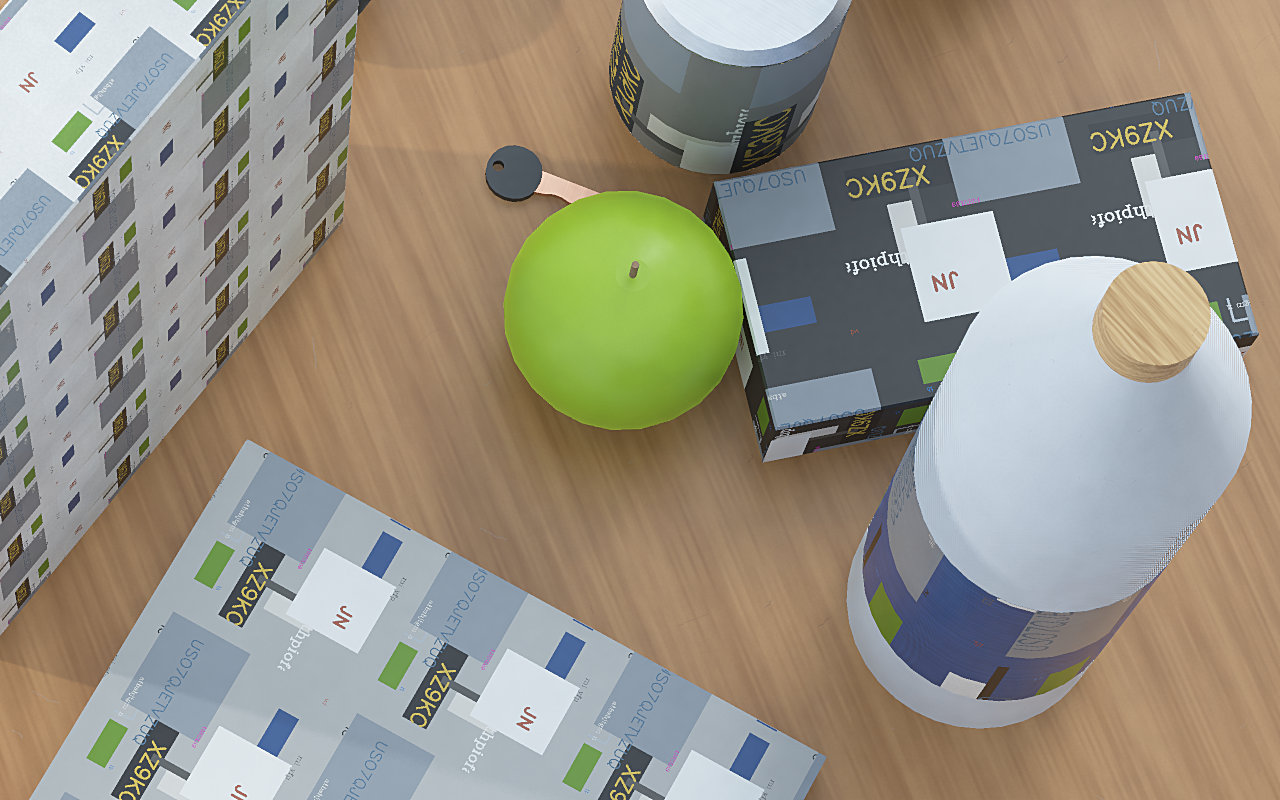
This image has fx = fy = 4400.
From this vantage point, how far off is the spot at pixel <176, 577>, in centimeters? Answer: 145
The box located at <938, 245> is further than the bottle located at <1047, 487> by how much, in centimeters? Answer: 24
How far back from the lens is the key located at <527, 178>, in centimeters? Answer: 153
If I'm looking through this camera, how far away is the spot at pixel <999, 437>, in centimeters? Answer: 126
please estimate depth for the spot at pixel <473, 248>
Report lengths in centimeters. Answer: 152
